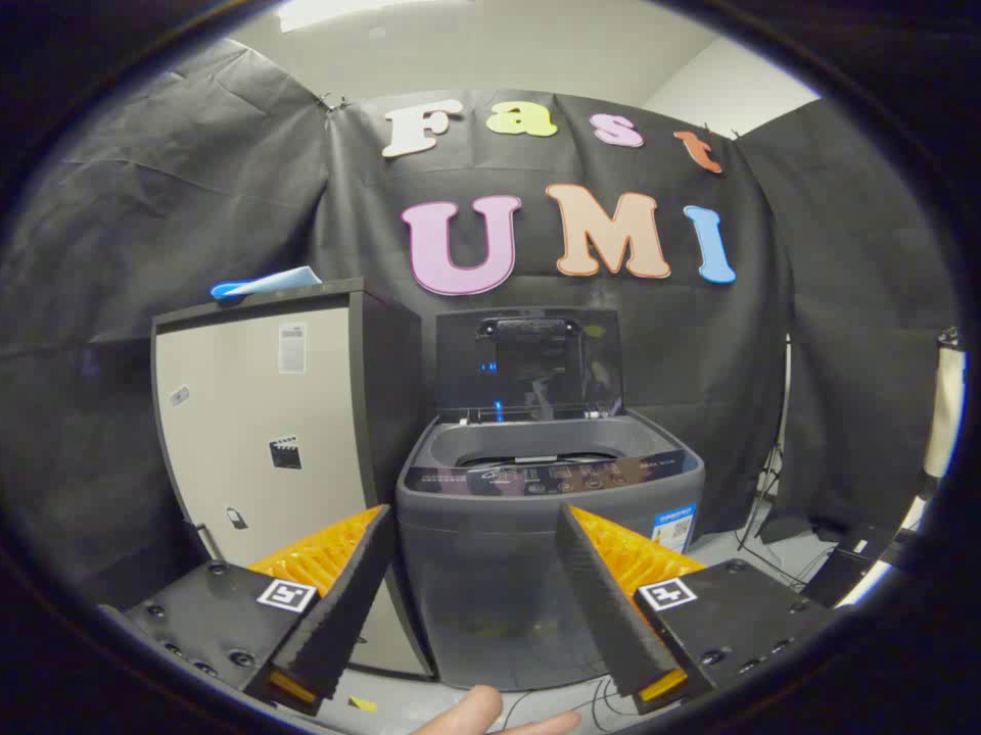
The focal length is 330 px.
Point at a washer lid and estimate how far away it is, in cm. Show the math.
Location: (527, 358)
Opposite edges: (437, 366), (620, 361)
Apparent size = sqrt((620 - 437)^2 + (366 - 361)^2) = 183 px
Actual size: about 33.8 cm
Distance = focal length * actual size / apparent size = 330 * 33.8 / 183 = 61.0 cm
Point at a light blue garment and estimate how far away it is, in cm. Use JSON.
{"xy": [299, 277], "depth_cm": 32.8}
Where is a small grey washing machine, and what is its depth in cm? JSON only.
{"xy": [531, 445], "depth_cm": 56.7}
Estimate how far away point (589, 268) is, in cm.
74.7
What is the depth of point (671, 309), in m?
0.753
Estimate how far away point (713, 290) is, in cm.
74.2
